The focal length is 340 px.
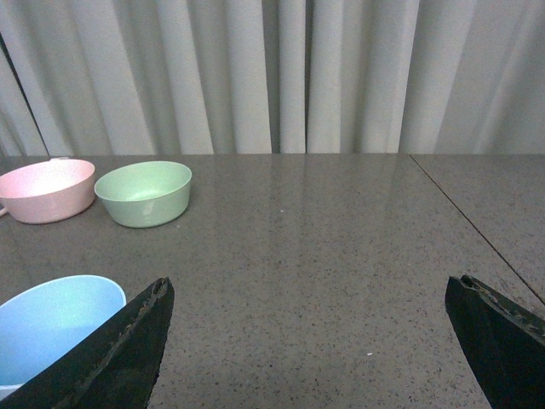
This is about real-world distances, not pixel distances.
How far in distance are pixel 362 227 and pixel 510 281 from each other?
0.518 ft

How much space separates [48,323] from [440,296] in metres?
0.32

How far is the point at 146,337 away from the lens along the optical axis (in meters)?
0.08

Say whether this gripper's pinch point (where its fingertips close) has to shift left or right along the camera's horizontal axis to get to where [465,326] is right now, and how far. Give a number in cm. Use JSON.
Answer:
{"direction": "right", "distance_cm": 4.4}

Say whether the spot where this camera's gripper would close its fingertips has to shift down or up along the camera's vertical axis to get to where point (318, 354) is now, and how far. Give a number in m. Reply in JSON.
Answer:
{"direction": "down", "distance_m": 0.090}

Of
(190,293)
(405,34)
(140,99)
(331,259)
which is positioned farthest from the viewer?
(140,99)

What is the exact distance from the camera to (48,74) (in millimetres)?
587

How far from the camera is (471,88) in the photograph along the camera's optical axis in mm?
594

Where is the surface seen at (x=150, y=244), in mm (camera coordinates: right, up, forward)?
(-141, -41, 389)

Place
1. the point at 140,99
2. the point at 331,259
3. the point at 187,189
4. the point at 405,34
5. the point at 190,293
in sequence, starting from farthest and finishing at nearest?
the point at 140,99, the point at 405,34, the point at 187,189, the point at 331,259, the point at 190,293

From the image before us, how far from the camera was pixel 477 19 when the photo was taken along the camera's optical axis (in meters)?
0.53

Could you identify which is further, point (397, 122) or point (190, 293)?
point (397, 122)

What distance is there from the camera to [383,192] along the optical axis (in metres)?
0.50

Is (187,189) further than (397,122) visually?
No

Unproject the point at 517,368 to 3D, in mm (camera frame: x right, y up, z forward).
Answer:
(54, -36, 75)

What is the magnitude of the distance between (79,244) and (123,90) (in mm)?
322

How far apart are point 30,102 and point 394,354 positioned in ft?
2.28

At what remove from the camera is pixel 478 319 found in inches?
3.37

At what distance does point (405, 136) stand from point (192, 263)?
48.3 centimetres

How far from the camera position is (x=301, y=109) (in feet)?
2.00

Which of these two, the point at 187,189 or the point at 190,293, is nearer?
the point at 190,293

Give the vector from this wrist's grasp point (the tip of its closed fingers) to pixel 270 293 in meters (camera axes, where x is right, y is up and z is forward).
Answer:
(-0.010, -0.057, 0.219)

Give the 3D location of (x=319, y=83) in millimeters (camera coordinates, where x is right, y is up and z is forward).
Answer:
(80, 213, 578)

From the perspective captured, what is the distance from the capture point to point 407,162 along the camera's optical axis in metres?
0.60

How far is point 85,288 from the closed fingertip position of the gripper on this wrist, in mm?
184

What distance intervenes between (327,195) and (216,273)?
21.7 centimetres

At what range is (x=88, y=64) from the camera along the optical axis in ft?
1.86
